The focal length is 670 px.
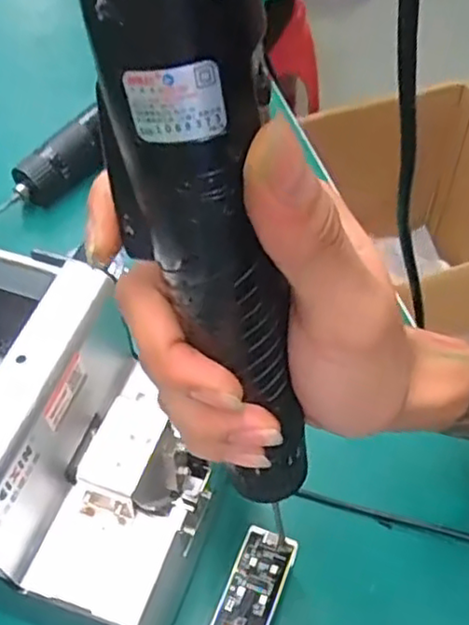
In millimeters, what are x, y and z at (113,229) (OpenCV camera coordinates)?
(-34, -22, 190)

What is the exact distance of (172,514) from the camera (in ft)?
0.956

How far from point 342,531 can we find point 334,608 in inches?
1.66

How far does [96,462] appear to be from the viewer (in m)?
0.281

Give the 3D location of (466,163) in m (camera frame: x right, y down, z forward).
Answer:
(0.445, -0.280, 1.328)

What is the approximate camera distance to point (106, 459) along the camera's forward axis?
28.2cm

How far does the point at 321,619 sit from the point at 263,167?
0.261 m

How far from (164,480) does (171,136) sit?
0.606 feet

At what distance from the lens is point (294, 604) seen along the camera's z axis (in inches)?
13.21

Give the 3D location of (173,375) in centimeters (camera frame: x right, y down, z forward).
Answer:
(-1.9, 2.0, 21.0)

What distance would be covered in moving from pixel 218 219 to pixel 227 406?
66 mm

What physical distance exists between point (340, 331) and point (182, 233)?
0.052m

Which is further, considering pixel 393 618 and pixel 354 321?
pixel 393 618

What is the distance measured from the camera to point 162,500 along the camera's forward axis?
0.297 m

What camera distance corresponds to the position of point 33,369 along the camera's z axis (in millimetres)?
259

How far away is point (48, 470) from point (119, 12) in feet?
0.708

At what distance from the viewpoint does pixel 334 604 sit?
1.105ft

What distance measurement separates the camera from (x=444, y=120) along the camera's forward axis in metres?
1.232

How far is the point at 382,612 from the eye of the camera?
33.6 cm
